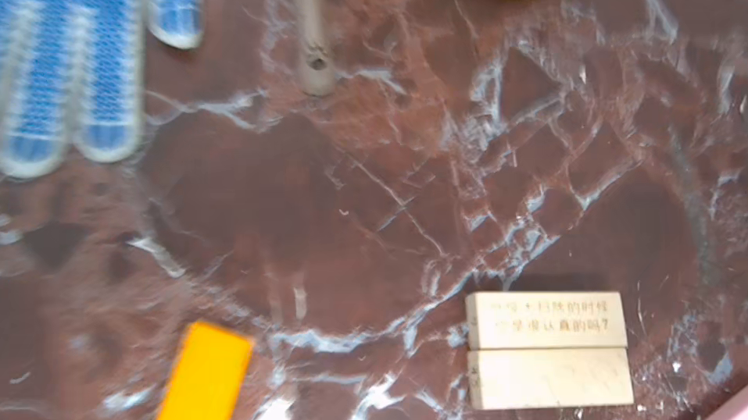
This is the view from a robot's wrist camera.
To shrink the gap between the plain tan block at pixel (514, 376) and the glove, which way in the picture should the plain tan block at pixel (514, 376) be slid, right or left? Left.
If you cropped inward from the right edge of this photo, which would be cut off first, the plain tan block at pixel (514, 376) or the glove? The plain tan block.
